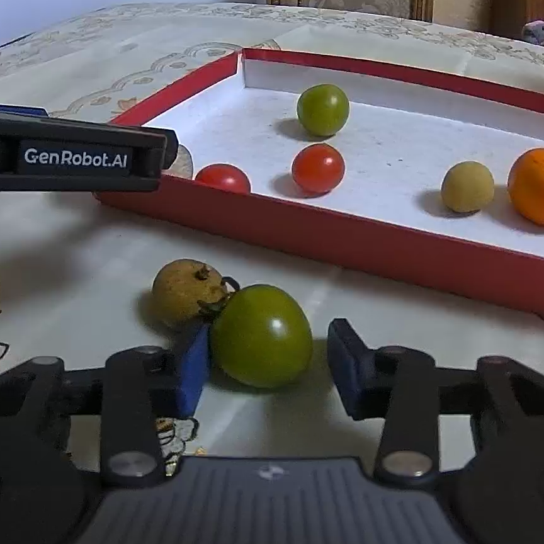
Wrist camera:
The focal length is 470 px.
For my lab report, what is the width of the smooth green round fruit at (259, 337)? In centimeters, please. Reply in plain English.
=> A grasp on the smooth green round fruit at (259, 337) requires a jaw opening of about 3.1 cm.
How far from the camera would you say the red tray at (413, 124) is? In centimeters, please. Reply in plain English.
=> In camera coordinates, the red tray at (413, 124) has a depth of 31.8 cm.
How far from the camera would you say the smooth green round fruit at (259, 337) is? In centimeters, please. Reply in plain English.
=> The camera is separated from the smooth green round fruit at (259, 337) by 12.9 cm.
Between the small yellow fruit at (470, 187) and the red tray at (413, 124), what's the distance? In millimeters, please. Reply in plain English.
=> The vector from the small yellow fruit at (470, 187) to the red tray at (413, 124) has a length of 111 mm.
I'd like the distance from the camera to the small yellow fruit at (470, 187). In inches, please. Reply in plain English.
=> The estimated depth of the small yellow fruit at (470, 187) from the camera is 8.6 in.
